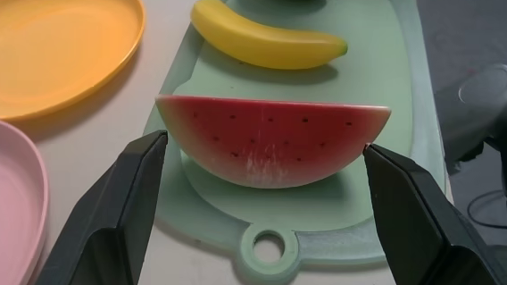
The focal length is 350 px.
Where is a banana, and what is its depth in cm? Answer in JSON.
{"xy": [261, 45], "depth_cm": 26.5}
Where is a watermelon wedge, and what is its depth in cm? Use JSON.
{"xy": [255, 143], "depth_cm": 18.7}
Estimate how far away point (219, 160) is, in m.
0.195
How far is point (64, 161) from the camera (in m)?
0.245
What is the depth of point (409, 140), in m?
0.227
